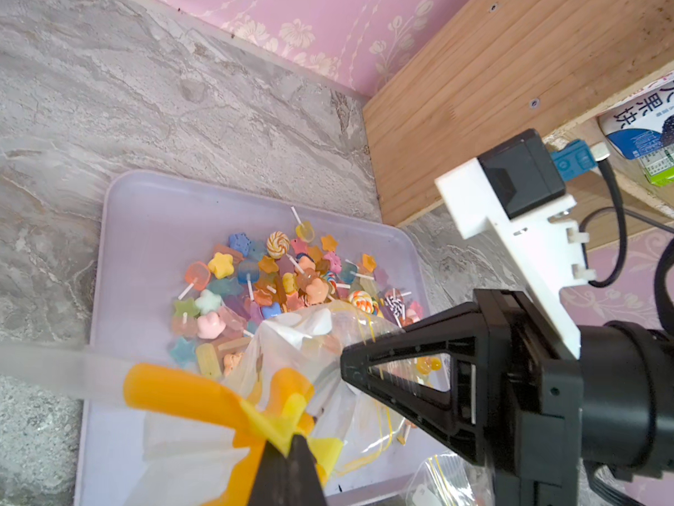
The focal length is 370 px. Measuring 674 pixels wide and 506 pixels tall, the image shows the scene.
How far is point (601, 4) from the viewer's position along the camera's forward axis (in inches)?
13.83

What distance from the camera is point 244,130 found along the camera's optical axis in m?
0.417

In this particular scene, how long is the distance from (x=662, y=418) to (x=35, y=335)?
336mm

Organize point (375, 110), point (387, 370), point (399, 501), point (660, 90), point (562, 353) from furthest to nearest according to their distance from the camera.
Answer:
1. point (375, 110)
2. point (660, 90)
3. point (399, 501)
4. point (387, 370)
5. point (562, 353)

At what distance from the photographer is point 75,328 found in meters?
0.247

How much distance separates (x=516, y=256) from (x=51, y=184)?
12.58 inches

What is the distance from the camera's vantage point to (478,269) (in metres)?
0.633

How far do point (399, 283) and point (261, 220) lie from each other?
0.200 meters

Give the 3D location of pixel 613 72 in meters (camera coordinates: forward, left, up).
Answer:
(0.338, -0.224, 0.140)

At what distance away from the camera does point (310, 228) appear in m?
0.415

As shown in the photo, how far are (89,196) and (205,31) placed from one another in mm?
262

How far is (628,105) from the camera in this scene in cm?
46.3

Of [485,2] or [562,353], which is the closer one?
[562,353]

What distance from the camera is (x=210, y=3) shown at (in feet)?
1.453

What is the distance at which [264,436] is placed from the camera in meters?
0.092

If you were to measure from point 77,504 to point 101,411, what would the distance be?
0.050m

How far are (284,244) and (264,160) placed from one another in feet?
0.349

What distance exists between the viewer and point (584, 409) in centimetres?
17.4

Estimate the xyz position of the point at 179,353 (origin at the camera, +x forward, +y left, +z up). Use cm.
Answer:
(28.2, 12.4, -7.3)

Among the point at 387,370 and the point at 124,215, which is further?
the point at 124,215

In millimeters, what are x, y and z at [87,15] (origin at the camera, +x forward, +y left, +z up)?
(335, 249, 221)

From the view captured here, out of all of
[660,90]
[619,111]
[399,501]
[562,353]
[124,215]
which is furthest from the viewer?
[619,111]

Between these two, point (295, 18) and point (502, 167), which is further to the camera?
point (295, 18)
